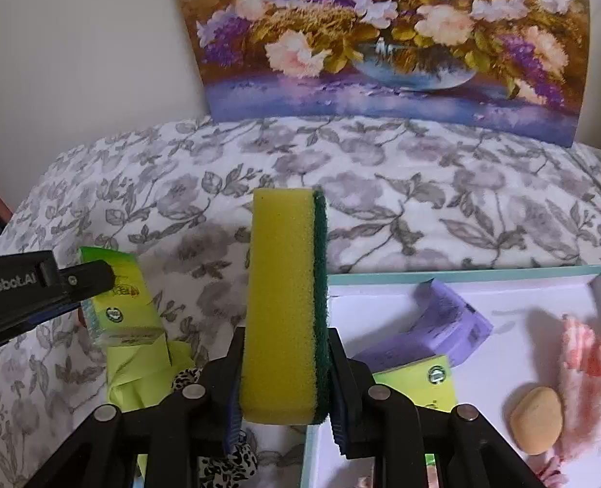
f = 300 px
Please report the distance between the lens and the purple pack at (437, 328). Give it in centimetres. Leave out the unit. 18
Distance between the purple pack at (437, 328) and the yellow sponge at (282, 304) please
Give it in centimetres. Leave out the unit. 13
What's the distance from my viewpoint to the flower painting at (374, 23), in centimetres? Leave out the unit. 29
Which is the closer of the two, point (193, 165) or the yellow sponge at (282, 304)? yellow sponge at (282, 304)
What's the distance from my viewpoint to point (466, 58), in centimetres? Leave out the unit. 29
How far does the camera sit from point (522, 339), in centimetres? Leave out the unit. 19
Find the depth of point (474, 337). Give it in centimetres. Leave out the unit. 17
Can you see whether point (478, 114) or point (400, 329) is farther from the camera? point (478, 114)
